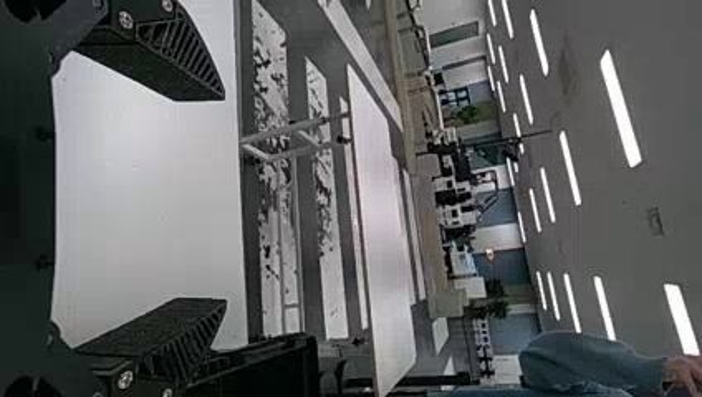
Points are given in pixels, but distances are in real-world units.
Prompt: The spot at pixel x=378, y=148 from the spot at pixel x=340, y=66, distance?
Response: 2426 mm

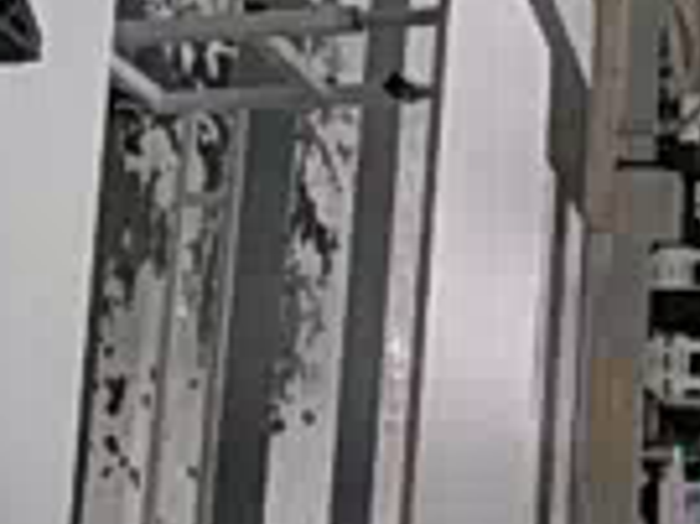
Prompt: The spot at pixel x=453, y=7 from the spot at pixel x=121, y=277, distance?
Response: 919 mm

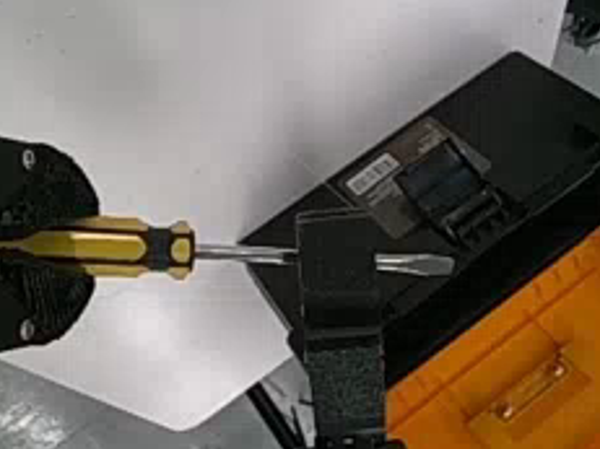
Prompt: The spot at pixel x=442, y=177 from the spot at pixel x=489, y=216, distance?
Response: 49 mm

